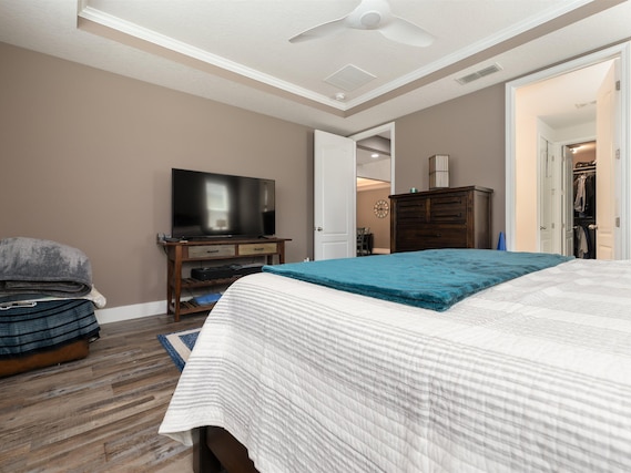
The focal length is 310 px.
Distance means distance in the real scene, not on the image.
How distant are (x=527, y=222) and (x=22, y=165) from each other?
5536 millimetres

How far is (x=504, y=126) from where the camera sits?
3.14 m

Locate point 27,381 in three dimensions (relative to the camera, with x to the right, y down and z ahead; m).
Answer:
(-1.69, 0.85, 1.81)

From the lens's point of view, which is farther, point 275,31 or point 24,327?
point 275,31

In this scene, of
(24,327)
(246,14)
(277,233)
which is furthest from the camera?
(277,233)

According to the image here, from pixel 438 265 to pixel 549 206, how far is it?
4.16 m

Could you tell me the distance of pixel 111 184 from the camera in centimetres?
300

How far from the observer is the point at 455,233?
3.02 metres

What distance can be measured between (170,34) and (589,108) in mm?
5139

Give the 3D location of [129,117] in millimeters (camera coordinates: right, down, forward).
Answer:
(-1858, -1185, 3083)

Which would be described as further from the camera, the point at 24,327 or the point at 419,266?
the point at 24,327

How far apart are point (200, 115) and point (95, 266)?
192cm

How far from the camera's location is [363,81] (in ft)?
11.5

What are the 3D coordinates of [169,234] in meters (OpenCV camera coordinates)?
(-1.58, -0.02, 3.33)

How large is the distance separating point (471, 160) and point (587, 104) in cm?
209

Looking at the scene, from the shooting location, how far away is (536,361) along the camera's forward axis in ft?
1.36

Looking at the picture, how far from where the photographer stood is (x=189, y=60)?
2880 millimetres

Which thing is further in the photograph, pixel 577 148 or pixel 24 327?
pixel 577 148

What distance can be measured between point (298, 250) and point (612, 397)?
13.5ft

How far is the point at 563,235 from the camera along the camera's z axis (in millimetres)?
4483

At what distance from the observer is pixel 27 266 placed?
1.96 m

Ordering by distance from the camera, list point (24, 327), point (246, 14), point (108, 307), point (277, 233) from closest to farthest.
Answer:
1. point (24, 327)
2. point (246, 14)
3. point (108, 307)
4. point (277, 233)

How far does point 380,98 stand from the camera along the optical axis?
3.71 metres
